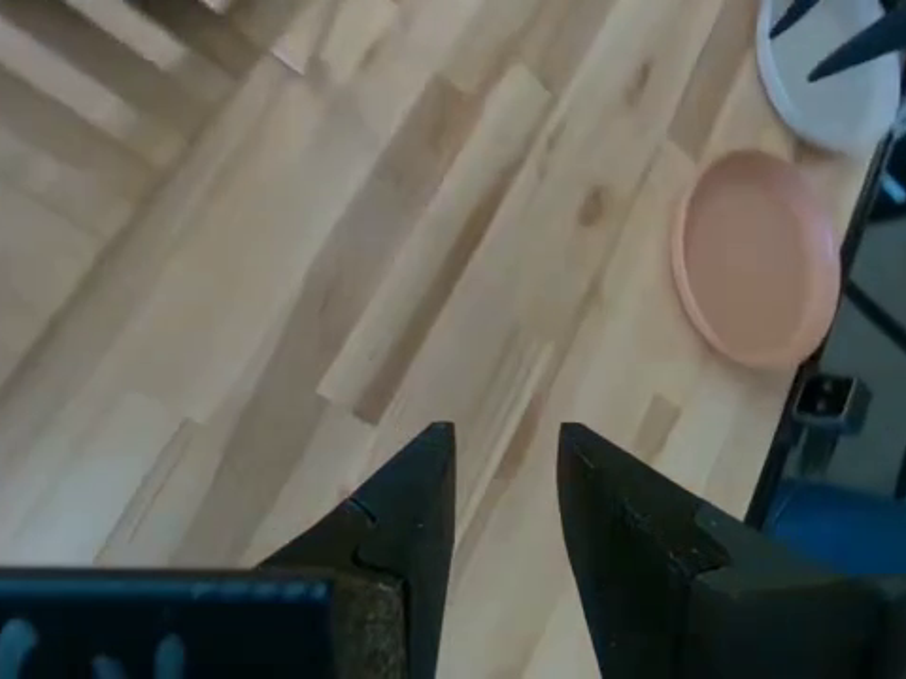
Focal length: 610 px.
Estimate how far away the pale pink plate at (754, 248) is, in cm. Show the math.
Physical size ≈ 18.6 cm
Opposite edges: (755, 151), (755, 366)
Size in pixels = 366 − 151 = 215 px
Depth = focal length × physical size ÷ size in pixels = 610 × 18.6 ÷ 215 = 52.8 cm
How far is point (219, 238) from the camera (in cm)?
35.3
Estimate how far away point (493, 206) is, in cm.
42.9
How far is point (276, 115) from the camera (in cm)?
37.2
